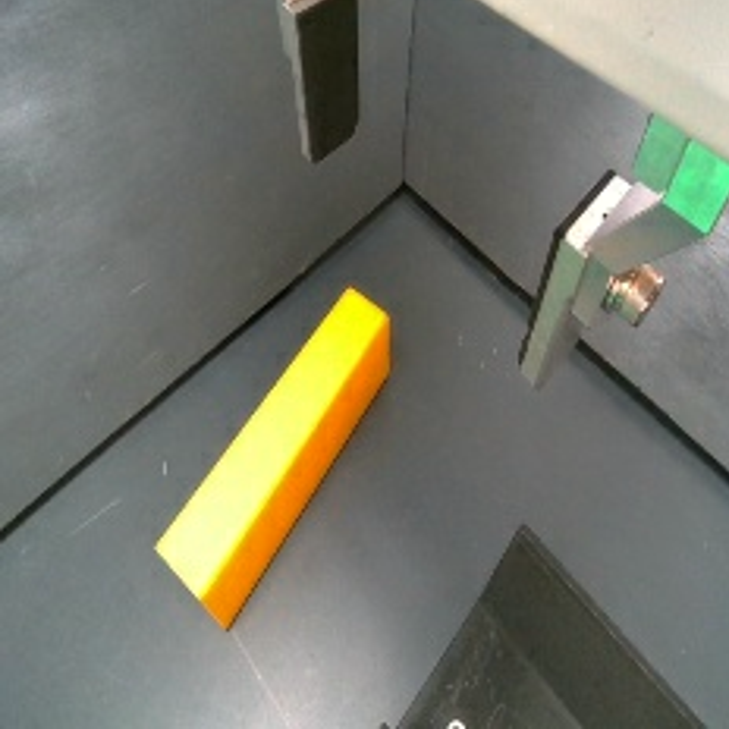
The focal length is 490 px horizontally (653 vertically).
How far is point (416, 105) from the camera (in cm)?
40.5
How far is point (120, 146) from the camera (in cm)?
29.9
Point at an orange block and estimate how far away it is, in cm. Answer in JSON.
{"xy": [234, 526], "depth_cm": 23.6}
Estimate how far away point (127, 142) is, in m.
0.301
